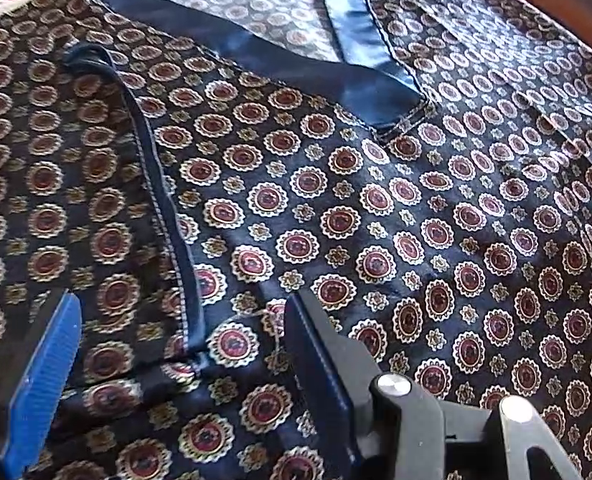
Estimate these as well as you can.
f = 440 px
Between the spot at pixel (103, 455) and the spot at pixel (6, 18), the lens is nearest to the spot at pixel (103, 455).
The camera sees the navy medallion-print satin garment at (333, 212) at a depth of 17cm.
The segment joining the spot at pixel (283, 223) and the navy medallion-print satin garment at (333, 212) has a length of 2cm.
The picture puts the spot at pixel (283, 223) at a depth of 17cm.
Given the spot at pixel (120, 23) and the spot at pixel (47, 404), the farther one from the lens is the spot at pixel (120, 23).
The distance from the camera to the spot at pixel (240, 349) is 14cm.
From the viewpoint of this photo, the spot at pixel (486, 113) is 23cm away.
